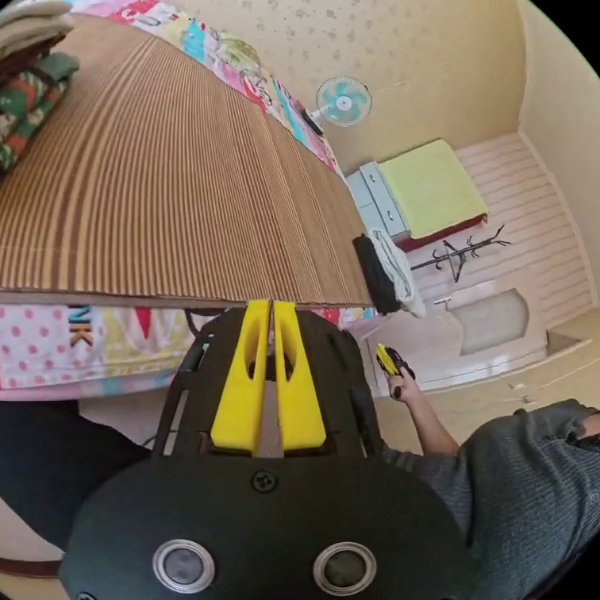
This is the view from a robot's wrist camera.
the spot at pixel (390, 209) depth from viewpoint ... 2230 mm.
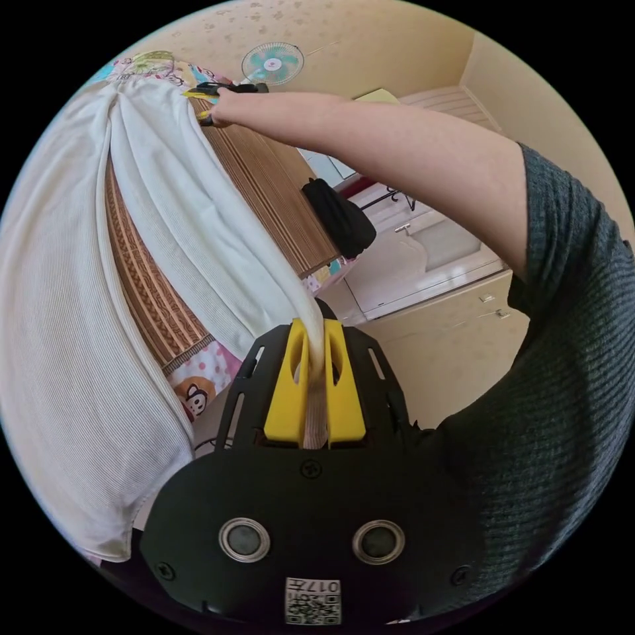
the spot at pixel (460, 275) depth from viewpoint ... 2131 mm.
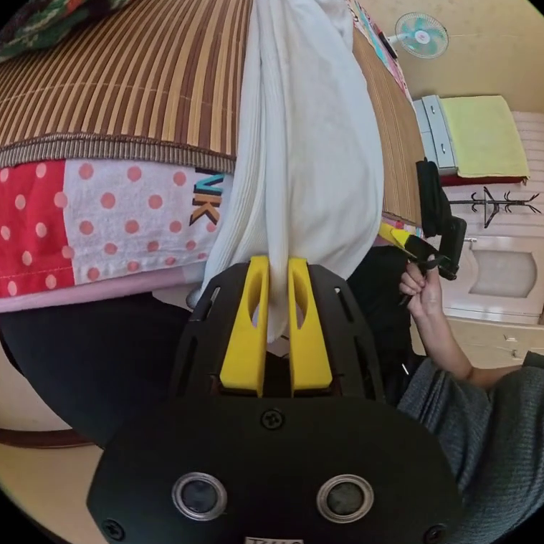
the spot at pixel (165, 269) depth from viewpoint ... 197 mm.
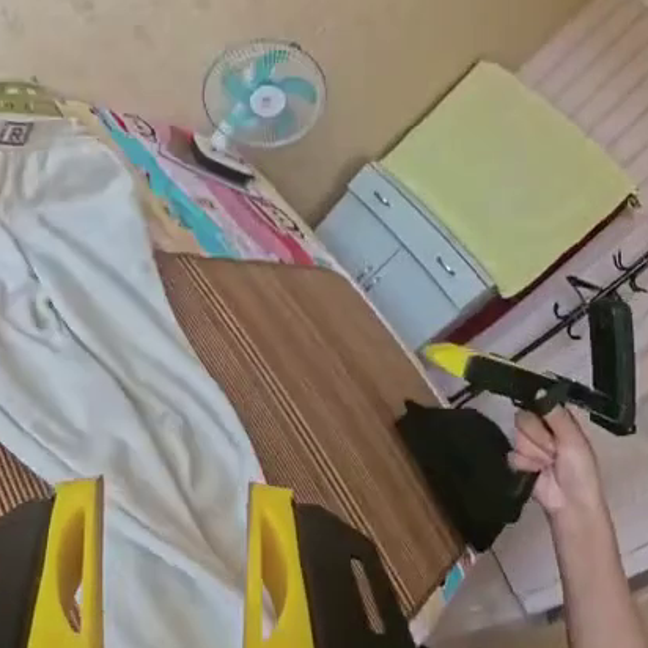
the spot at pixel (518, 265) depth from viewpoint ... 2280 mm.
